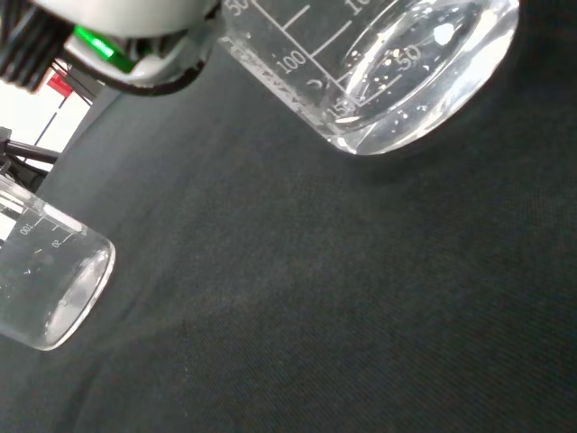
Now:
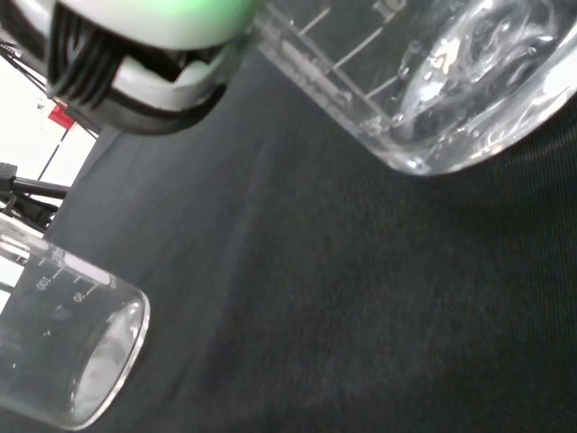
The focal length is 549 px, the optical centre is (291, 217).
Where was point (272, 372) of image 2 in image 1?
[194, 295]
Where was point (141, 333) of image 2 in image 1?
[106, 274]
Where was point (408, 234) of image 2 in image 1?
[296, 196]
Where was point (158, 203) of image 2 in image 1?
[133, 170]
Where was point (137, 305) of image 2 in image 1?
[105, 252]
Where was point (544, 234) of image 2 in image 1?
[366, 195]
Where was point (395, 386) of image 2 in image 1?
[265, 297]
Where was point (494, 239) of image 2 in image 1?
[341, 198]
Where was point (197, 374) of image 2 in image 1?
[144, 302]
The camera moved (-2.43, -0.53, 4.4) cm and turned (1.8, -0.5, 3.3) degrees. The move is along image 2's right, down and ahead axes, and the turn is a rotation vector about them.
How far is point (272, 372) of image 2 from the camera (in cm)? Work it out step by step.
In image 1: (194, 295)
Lens distortion: small
Corrected for the turn = (194, 295) rotated by (-1.8, 0.5, -3.3) degrees = (204, 318)
Shift in x = 204 - 272 = -68 px
Pixels from centre = 204 - 291 = -87 px
Depth = (focal length * move right - pixels from centre * move ahead) / shift = (549 * (-2.43) - (-87) * 4.4) / (-68) = (-1334.07 - (-382.8)) / (-68) = -951.27 / (-68) = 14.0 cm
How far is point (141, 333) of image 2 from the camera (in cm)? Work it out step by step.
In image 1: (106, 274)
Lens distortion: small
Corrected for the turn = (106, 274) rotated by (-1.8, 0.5, -3.3) degrees = (115, 302)
Shift in y = 302 - 333 = -31 px
Pixels from centre = 302 - 217 = 85 px
Depth = (focal length * move down - pixels from centre * move ahead) / shift = (549 * (-0.53) - 85 * 4.4) / (-31) = (-290.97 - 374) / (-31) = -664.97 / (-31) = 21.5 cm
